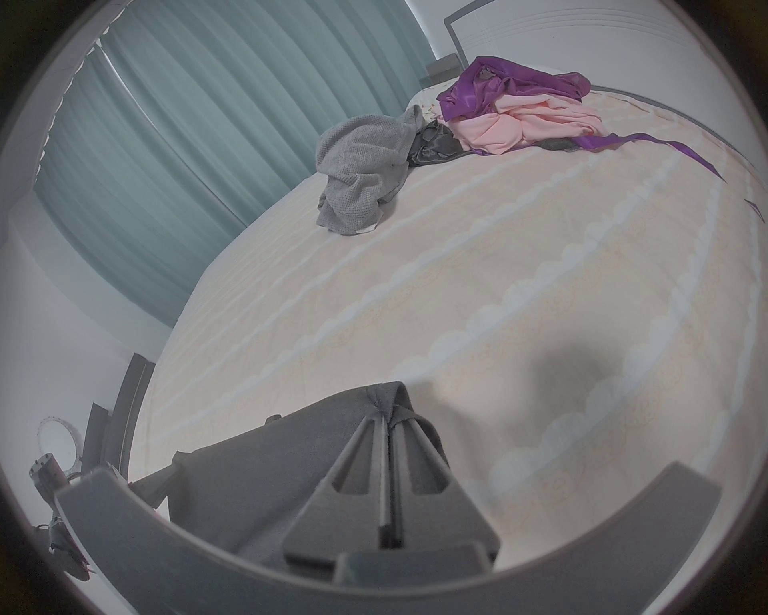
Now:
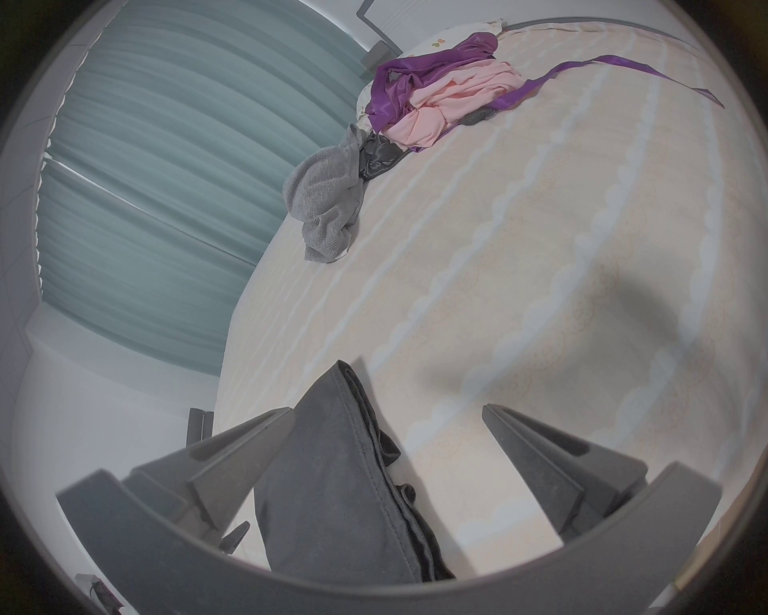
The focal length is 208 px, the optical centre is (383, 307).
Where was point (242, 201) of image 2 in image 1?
[258, 156]
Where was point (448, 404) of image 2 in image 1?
[520, 462]
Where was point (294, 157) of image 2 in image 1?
[326, 131]
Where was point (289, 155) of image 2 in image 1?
[322, 128]
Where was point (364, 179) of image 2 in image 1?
[410, 164]
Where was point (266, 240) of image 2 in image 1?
[267, 203]
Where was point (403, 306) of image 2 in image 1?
[460, 310]
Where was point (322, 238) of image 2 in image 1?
[352, 201]
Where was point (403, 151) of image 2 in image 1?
[464, 151]
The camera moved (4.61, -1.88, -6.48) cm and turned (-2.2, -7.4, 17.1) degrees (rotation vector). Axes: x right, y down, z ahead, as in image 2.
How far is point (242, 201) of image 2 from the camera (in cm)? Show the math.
Match in image 1: (258, 156)
Lens distortion: too large to triangulate
Estimated depth: about 113.6 cm
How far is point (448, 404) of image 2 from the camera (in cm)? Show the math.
Match in image 1: (520, 462)
Lens distortion: too large to triangulate
Estimated depth: about 12.9 cm
